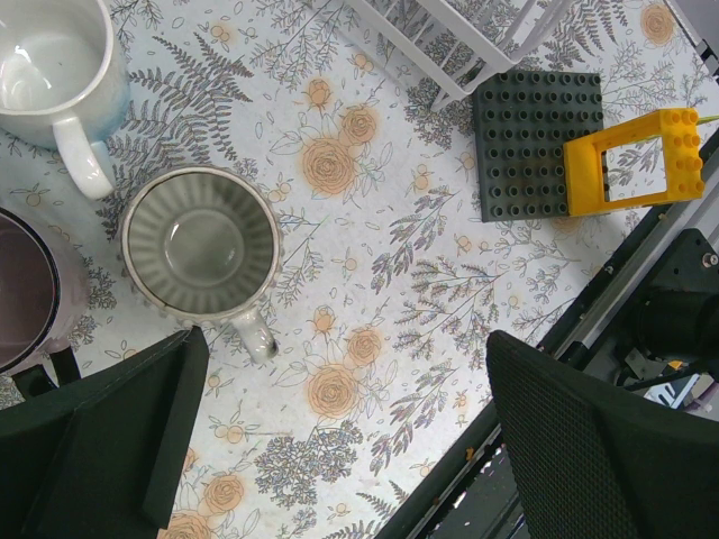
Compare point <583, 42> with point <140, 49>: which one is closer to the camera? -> point <140, 49>
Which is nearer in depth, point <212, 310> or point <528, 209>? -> point <212, 310>
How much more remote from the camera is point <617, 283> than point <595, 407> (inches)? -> approximately 14.6 in
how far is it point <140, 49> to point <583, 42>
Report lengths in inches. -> approximately 15.0 in
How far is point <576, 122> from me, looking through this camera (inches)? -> approximately 17.0 in
